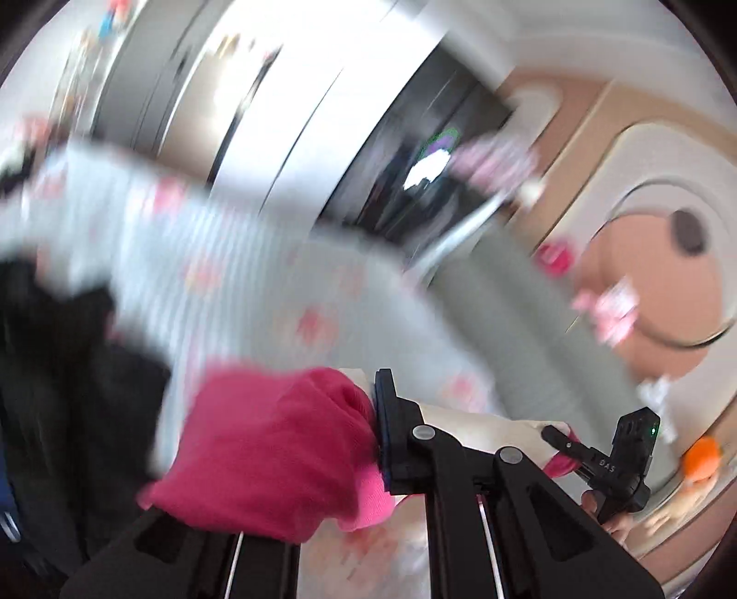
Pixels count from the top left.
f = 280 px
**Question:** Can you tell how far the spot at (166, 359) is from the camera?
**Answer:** 428 mm from the camera.

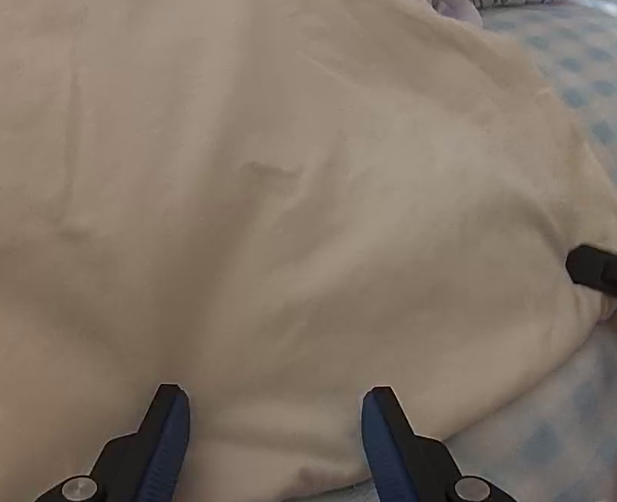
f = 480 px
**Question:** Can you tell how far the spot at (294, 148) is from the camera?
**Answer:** 136 mm from the camera.

